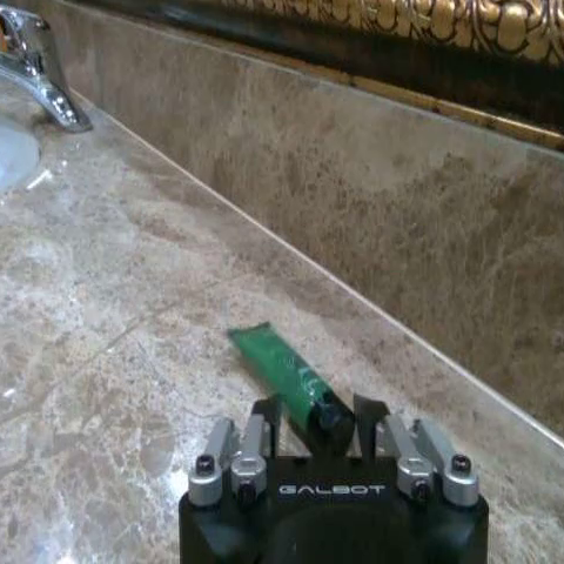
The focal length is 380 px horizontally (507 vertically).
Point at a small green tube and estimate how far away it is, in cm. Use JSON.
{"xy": [287, 375], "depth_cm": 23.6}
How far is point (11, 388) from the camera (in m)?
0.240
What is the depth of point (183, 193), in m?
0.463
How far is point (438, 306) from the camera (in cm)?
26.7
